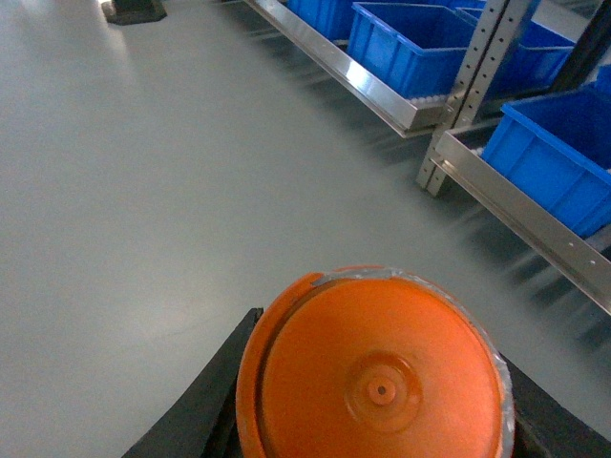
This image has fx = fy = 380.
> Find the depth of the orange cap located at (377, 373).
2.6 inches
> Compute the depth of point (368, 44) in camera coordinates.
51.1 inches
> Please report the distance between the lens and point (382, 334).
2.7 inches
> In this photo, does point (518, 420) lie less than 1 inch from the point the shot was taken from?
no
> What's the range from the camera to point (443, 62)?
47.5 inches
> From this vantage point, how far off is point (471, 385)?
2.6 inches
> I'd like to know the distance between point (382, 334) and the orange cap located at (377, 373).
0.3 inches
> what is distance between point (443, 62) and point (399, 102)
7.3 inches
